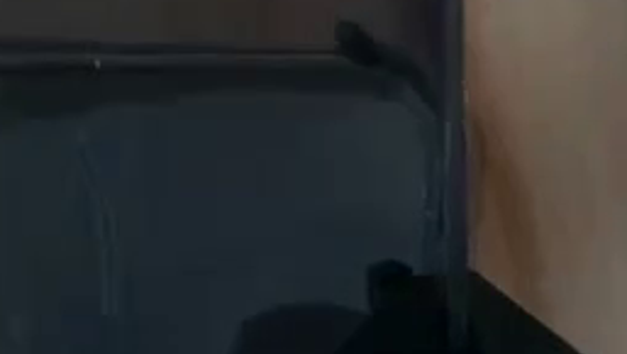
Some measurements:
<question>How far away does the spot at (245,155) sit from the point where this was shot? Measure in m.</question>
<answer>around 0.225 m</answer>
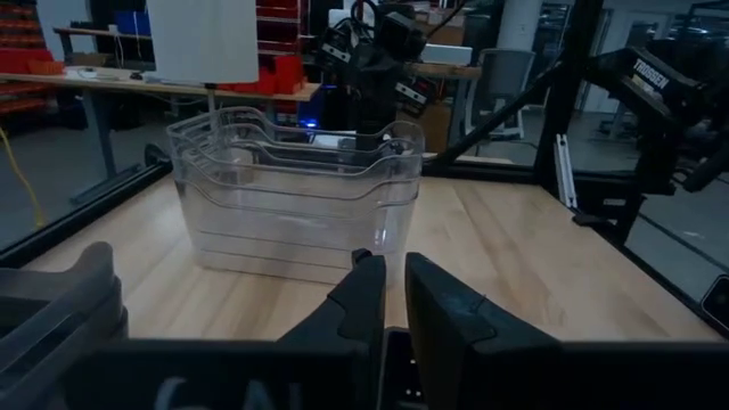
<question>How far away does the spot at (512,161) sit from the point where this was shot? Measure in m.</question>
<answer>around 0.771 m</answer>
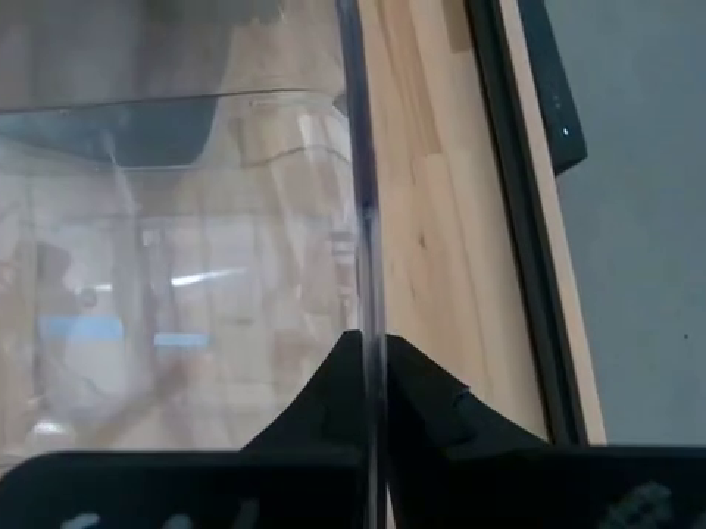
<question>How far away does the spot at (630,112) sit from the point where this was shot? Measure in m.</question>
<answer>around 1.424 m</answer>
